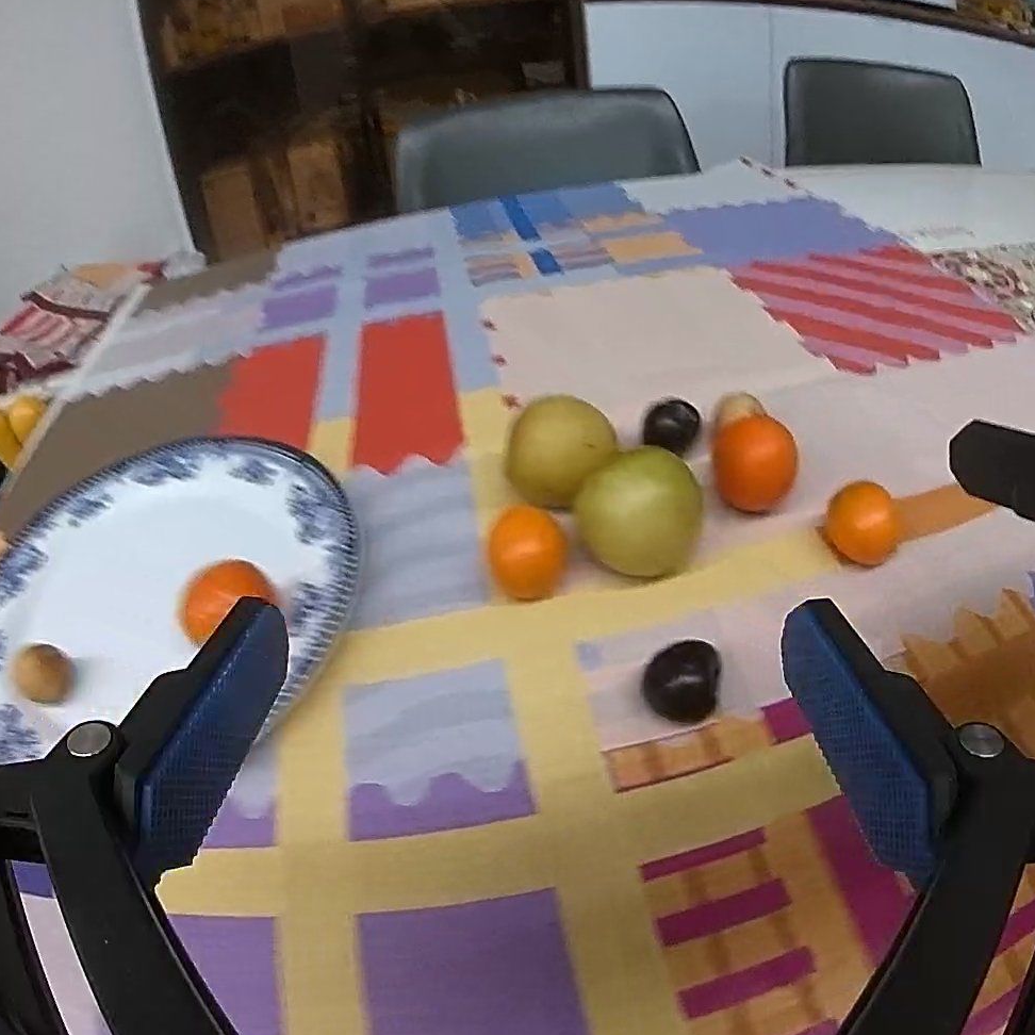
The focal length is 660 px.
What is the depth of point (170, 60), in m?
1.002
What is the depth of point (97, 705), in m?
0.205
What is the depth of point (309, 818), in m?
0.176
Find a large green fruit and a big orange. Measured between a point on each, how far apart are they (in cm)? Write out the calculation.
Large green fruit: at (639, 506), depth ≈ 22.9 cm
Big orange: at (219, 587), depth ≈ 21.5 cm
Offset in the image plane ≈ 15.5 cm
Depth offset = 22.9 - 21.5 = 1.4 cm
Straight-line distance = √(offset in the image plane² + depth offset²) = √(15.5² + 1.4²) = 15.6 cm
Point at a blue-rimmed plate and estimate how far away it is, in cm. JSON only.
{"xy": [95, 577], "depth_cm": 26.5}
